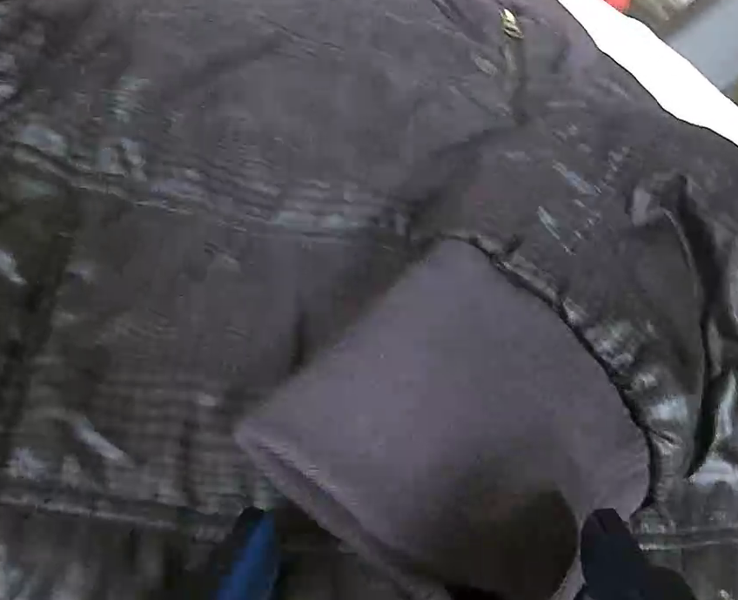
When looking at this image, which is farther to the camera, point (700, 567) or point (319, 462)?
point (700, 567)

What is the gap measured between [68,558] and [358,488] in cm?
7.0

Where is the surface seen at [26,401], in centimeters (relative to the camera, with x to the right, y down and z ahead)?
(-8.5, 2.1, 11.0)

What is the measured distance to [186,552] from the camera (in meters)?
0.11

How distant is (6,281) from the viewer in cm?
12.2

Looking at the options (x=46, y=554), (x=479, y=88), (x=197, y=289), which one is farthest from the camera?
(x=479, y=88)

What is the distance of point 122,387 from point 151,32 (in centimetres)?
14.1

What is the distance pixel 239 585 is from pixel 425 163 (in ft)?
0.55

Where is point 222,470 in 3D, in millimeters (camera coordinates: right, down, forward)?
(-36, 40, 121)

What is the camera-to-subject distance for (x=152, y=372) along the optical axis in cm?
12.8

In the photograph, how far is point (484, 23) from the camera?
28.5cm

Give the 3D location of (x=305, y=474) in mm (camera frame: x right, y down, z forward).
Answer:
(-14, 36, 107)

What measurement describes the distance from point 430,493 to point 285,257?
0.278ft

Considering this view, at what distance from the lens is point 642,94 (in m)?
0.33

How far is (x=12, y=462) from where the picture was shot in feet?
0.33

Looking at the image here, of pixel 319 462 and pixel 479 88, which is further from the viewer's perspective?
pixel 479 88

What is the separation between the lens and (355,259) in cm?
17.1

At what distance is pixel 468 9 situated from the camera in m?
0.29

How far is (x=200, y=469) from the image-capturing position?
0.390ft

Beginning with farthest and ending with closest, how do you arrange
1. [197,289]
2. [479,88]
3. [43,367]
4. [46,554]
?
[479,88] → [197,289] → [43,367] → [46,554]

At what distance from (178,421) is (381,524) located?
5.6 centimetres

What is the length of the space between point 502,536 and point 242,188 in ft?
0.42

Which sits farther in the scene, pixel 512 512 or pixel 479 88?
pixel 479 88
